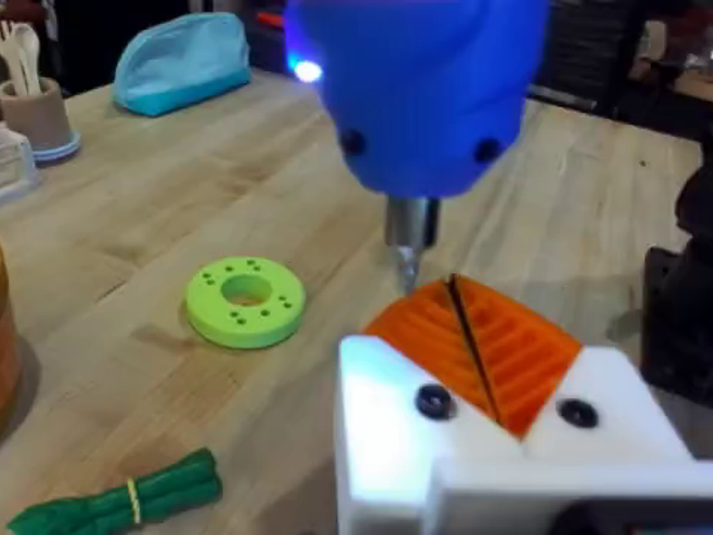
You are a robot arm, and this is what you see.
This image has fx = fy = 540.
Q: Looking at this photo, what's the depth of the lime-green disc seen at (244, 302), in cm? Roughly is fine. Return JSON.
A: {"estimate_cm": 41}
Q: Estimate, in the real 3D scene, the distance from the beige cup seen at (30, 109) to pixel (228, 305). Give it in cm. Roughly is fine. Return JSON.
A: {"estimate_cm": 31}
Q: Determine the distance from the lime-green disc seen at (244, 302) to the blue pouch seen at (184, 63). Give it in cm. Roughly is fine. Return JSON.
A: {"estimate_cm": 42}
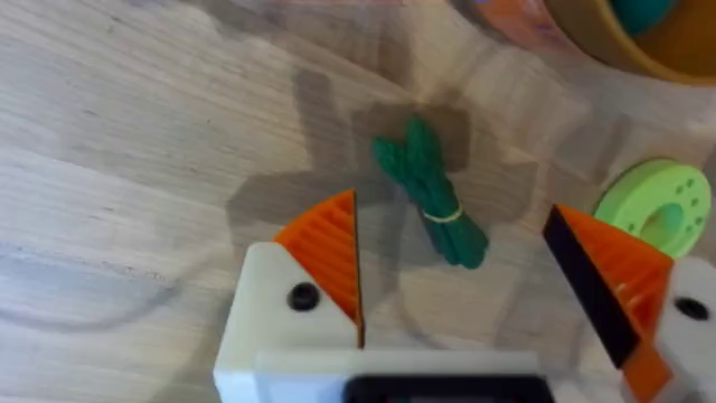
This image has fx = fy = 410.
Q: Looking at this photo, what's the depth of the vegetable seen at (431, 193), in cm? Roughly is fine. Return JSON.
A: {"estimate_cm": 21}
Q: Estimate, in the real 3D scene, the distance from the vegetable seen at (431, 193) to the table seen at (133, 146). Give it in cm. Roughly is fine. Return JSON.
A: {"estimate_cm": 14}
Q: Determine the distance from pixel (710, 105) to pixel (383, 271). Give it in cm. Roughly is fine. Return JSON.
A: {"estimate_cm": 25}
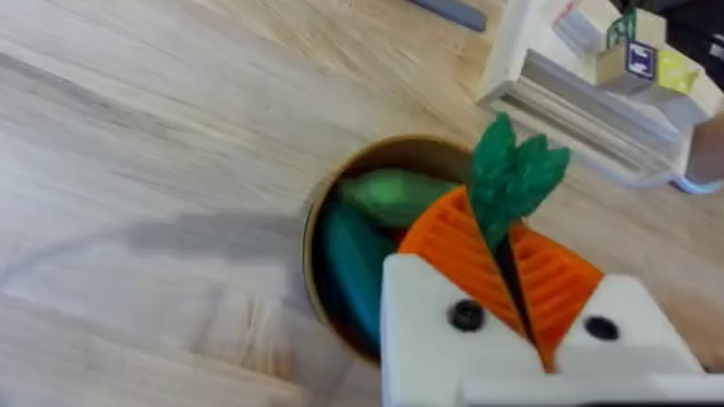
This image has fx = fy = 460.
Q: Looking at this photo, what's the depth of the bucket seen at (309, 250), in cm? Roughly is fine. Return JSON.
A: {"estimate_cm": 24}
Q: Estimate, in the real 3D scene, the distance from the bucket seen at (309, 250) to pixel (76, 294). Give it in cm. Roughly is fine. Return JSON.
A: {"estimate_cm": 16}
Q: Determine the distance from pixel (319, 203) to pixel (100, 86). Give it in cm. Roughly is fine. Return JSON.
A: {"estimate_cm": 19}
